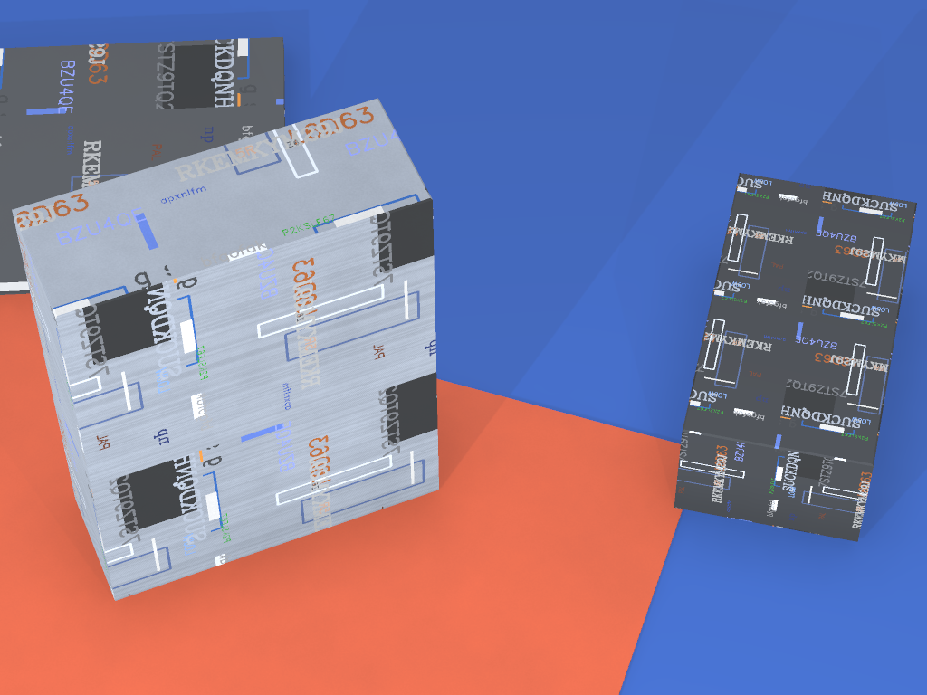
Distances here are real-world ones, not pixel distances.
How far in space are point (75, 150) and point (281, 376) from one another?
29.9 centimetres

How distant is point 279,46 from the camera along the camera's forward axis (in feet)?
4.76

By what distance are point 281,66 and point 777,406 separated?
37.3 centimetres

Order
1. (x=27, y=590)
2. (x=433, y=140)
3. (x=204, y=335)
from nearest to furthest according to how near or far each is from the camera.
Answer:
1. (x=204, y=335)
2. (x=27, y=590)
3. (x=433, y=140)

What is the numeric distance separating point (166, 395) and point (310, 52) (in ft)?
1.24

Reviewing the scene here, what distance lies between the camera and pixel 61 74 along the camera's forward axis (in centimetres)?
143.8

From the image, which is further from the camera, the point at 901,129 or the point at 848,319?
the point at 901,129

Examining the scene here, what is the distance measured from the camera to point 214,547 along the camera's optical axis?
1242mm

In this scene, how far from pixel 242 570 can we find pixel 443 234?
231mm

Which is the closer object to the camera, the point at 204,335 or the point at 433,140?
the point at 204,335

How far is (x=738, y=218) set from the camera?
1.30 meters

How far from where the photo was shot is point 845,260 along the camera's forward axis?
1285 mm

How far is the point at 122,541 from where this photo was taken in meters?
1.21

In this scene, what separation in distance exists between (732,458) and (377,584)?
0.589 ft

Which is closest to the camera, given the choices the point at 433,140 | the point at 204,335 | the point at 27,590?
the point at 204,335

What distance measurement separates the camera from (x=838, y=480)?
4.023 feet

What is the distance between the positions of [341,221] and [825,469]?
274 mm

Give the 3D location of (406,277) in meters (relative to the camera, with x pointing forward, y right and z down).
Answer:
(1.142, -0.025, -0.031)

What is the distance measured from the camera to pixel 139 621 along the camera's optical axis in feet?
4.06

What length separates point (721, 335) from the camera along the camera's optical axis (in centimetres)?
125.7

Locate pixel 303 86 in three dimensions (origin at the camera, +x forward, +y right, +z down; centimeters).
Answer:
(144.8, -8.9, -14.5)

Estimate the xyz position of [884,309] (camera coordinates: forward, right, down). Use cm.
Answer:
(126.6, 20.4, -1.8)
